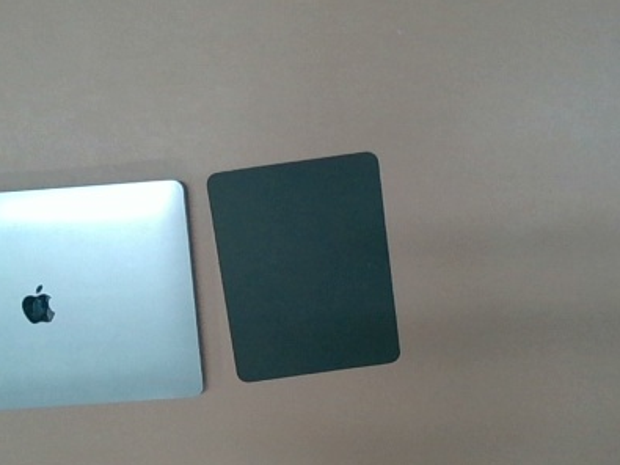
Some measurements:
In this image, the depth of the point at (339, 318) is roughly 60 cm.
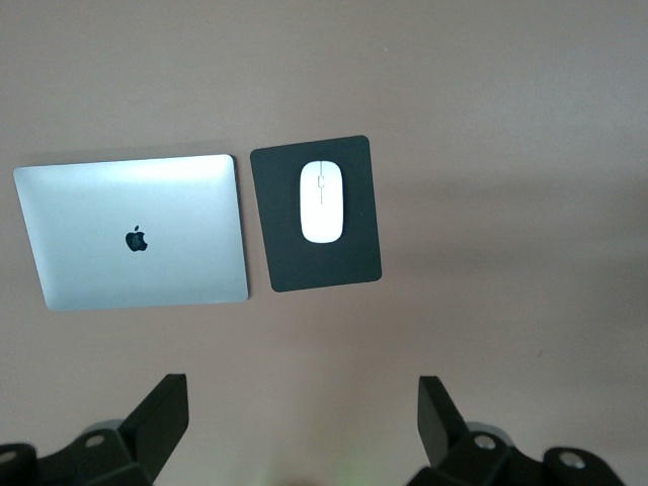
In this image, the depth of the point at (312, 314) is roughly 59 cm.
